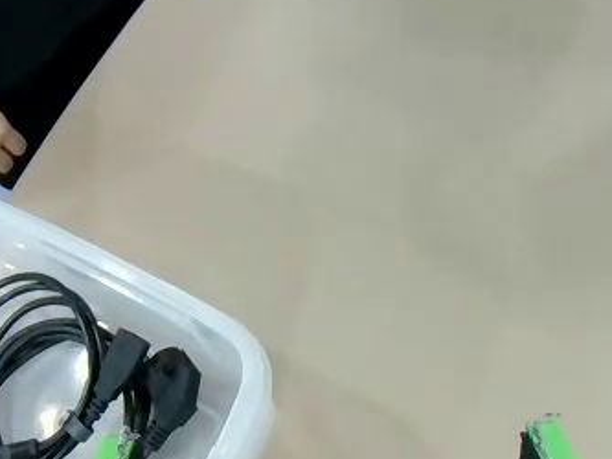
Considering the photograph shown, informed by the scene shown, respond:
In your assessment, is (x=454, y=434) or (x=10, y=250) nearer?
(x=454, y=434)

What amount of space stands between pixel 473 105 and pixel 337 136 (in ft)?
0.360

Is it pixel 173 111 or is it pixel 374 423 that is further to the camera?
pixel 173 111

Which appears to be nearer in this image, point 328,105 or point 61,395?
point 61,395

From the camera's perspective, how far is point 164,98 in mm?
574

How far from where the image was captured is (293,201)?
1.642 ft

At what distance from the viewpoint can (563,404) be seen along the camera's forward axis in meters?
0.396

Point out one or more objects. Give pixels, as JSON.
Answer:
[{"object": "binned cable", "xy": [26, 397]}]

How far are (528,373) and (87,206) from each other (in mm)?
370

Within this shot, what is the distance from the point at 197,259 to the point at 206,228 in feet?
0.085

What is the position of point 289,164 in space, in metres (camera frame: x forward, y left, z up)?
(0.516, 0.013, 0.051)

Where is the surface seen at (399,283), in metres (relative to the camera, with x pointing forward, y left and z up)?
(0.455, -0.064, -0.037)

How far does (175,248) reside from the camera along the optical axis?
1.653ft

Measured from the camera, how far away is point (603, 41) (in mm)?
511

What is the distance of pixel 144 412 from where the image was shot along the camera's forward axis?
1.358 ft

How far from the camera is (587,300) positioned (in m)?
0.422

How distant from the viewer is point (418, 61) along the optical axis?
53.6cm

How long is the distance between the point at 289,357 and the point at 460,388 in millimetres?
117
